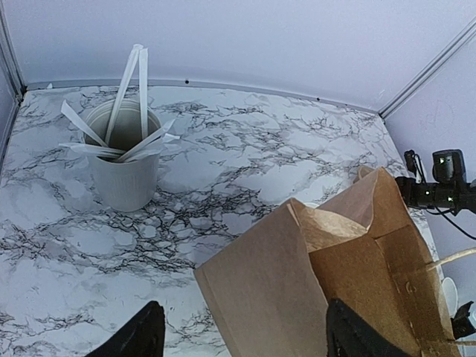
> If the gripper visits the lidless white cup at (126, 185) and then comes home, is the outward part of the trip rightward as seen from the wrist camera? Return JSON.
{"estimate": "no"}
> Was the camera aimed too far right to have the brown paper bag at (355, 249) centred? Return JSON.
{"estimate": "no"}
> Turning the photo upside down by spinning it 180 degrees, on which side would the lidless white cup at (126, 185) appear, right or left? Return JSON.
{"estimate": "right"}
